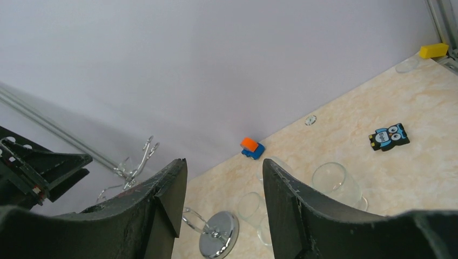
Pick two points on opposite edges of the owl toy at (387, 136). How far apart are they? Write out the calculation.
True span ≈ 4.9 cm
Opposite edges: (385, 128), (392, 148)
Span in pixels = √((392 - 385)² + (148 - 128)²) = 21 px
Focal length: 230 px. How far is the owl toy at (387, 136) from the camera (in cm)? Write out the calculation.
Distance from the camera = focal length × true span / span in pixels = 230 × 4.9 / 21 = 53.7 cm
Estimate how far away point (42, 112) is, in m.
0.92
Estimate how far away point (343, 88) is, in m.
0.72
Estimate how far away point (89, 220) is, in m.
0.05
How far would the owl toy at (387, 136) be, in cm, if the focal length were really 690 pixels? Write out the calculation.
Distance from the camera = focal length × true span / span in pixels = 690 × 4.9 / 21 = 161.0 cm
